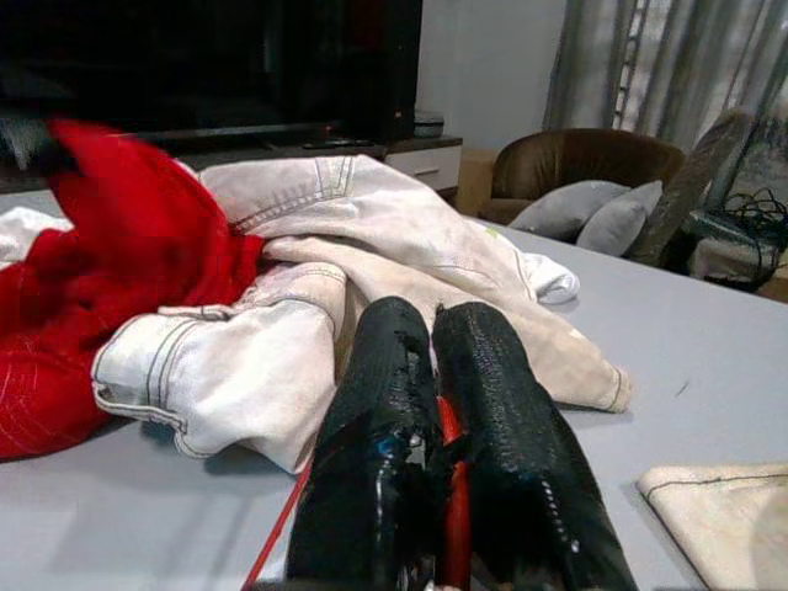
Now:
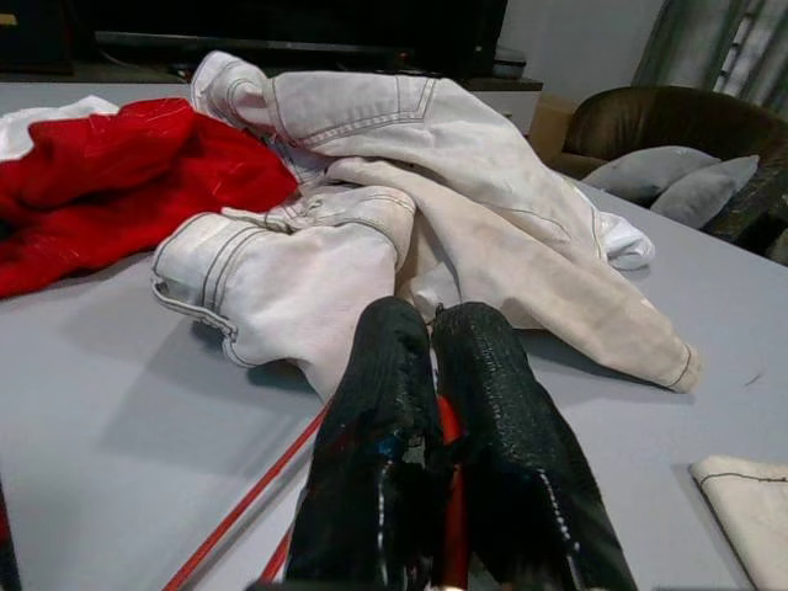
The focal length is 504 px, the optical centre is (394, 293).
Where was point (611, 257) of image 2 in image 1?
[540, 295]
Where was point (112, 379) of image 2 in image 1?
[59, 496]
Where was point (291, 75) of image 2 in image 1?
[216, 169]
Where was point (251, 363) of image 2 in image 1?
[206, 453]
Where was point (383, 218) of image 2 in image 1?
[315, 291]
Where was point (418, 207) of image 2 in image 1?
[348, 276]
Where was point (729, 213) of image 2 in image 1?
[647, 235]
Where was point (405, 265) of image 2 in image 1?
[342, 332]
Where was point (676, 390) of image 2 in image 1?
[614, 411]
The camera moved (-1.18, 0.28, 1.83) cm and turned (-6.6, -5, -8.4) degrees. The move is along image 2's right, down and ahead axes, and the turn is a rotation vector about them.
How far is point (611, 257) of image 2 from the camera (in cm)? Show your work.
Match in image 1: (540, 295)
Lens distortion: small
Corrected for the turn = (540, 295) rotated by (6.6, 5, 8.4) degrees = (592, 261)
Disparity in x = 592 − 611 = -19 px
Pixels from centre = 592 − 394 = 198 px
Depth = (focal length × move right − pixels from centre × move ahead) / disparity = (504 × (-1.18) − 198 × 1.83) / (-19) = (-594.72 − 362.34) / (-19) = -957.06 / (-19) = 50.4 cm
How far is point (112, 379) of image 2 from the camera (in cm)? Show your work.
Match in image 1: (59, 496)
Lens distortion: small
Corrected for the turn = (59, 496) rotated by (6.6, 5, 8.4) degrees = (109, 380)
Disparity in x = 109 − 112 = -3 px, too small to triangulate
Estimated depth ≈ 29.4 cm
